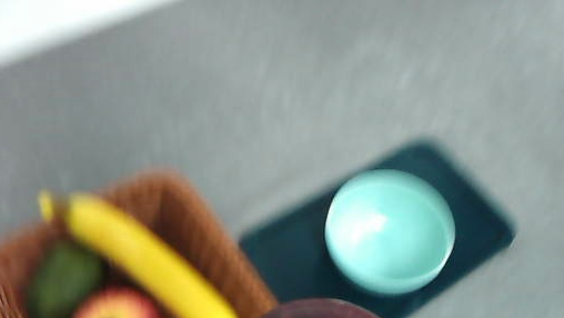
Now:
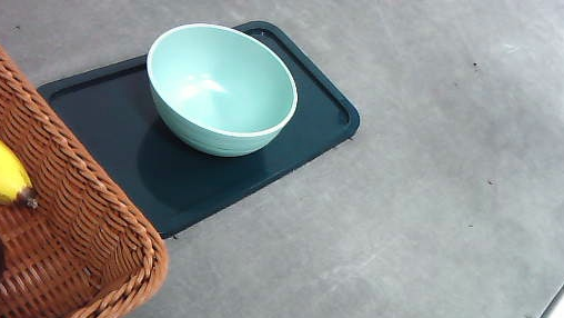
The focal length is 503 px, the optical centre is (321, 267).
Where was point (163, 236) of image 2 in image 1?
out of view
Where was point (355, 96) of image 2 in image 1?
[513, 201]
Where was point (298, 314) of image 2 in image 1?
out of view
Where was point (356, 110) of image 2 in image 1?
[513, 220]
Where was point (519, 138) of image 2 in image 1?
out of view
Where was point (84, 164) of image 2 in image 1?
out of view
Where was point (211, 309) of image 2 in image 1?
out of view
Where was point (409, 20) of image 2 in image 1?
out of view
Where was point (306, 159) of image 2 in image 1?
[461, 278]
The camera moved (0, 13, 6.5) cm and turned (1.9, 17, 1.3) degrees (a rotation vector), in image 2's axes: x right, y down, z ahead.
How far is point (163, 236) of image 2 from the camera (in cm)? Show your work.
Same point in image 1: out of view, so can't triangulate
Depth by eye: about 38.6 cm
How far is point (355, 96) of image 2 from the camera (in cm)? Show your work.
Same point in image 1: (513, 201)
Lens distortion: small
With the camera's turn undone = (513, 201) rotated by (-1.9, -17, -1.3) degrees = (354, 219)
Parallax in y = 219 - 96 = 123 px
Pixels from centre = 219 - 267 = -48 px
Depth = (focal length * move down - pixels from centre * move ahead) / parallax = (503 * 13 - (-48) * 6.5) / 123 = (6539 - (-312)) / 123 = 6851 / 123 = 55.7 cm
